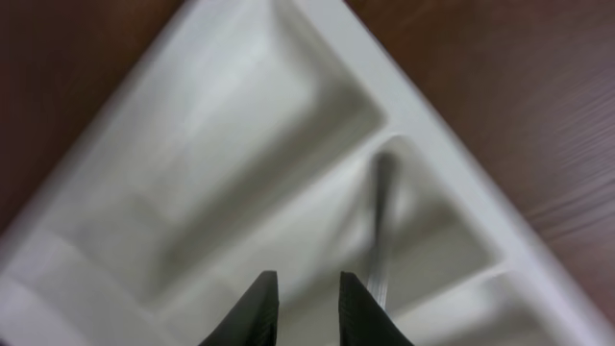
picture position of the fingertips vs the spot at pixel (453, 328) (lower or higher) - higher
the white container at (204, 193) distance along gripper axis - 0.153 m
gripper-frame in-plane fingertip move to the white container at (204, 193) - left: 0.083 m and down: 0.051 m
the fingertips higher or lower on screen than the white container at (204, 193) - lower
